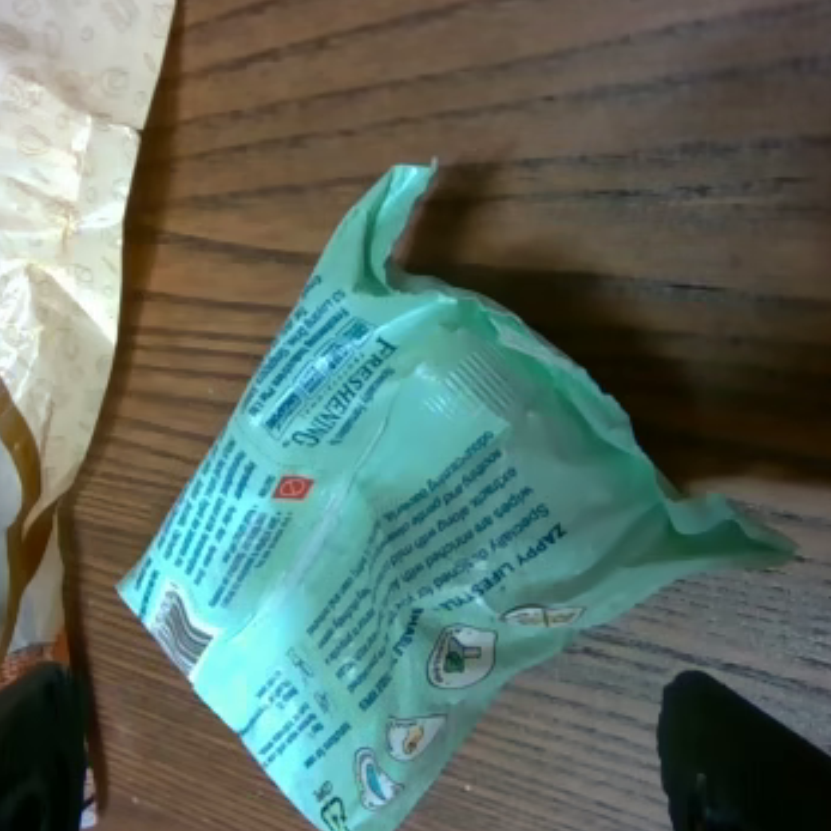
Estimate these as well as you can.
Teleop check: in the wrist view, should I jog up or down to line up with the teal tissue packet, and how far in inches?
0.6 inches up
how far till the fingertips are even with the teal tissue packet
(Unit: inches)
around 0.7 inches
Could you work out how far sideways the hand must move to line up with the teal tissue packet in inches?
0.2 inches right
